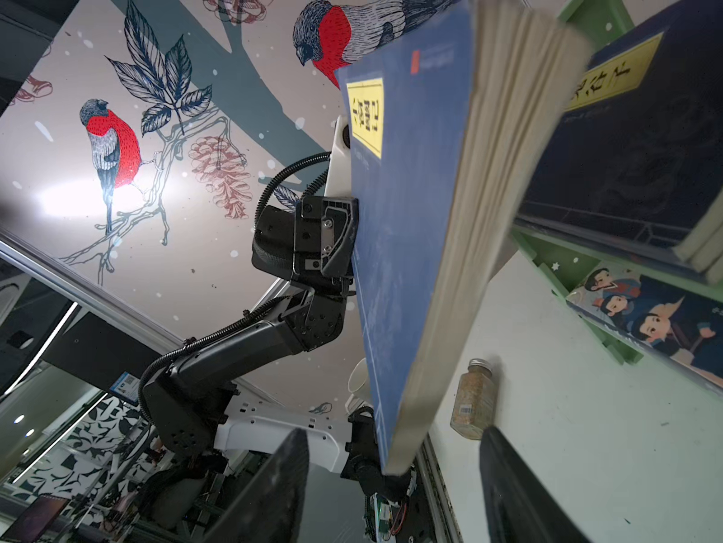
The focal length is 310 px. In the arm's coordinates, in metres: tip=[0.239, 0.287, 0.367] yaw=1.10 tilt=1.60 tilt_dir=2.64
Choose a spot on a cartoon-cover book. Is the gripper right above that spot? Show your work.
Cartoon-cover book: at (713, 338)
Where the gripper would land: below the picture
Gap right in the picture ~ 0.135 m
Gap up in the picture ~ 0.112 m
Picture right, in the arm's axes = (cos(yaw), sin(yaw)) = (cos(1.10), sin(1.10)) = (0.454, 0.891)
Picture up, in the arm's axes = (-sin(yaw), cos(yaw)) = (-0.891, 0.454)
Move = gap right * picture right + gap up * picture up = 0.135 * (0.454, 0.891) + 0.112 * (-0.891, 0.454) = (-0.039, 0.171) m
Target = tip + move = (0.239, 0.287) + (-0.039, 0.171) = (0.200, 0.458) m
Length of the move = sqrt((-0.039)**2 + 0.171**2) = 0.175 m
Lined up (within 0.02 m)? 0.175 >= 0.02, so no
